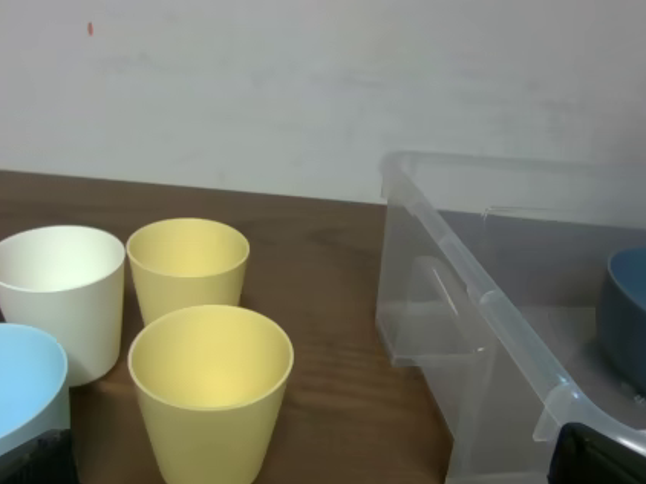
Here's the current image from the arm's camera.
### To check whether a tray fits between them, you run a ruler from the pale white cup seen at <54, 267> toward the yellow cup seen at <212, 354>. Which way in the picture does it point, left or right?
Right.

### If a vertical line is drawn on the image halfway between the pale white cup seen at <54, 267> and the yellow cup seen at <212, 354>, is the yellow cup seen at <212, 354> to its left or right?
Right.

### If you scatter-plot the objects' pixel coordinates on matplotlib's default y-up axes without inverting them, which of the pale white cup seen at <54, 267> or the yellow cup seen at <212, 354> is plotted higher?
The yellow cup.

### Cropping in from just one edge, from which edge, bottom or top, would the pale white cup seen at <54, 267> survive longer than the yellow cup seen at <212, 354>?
Bottom.

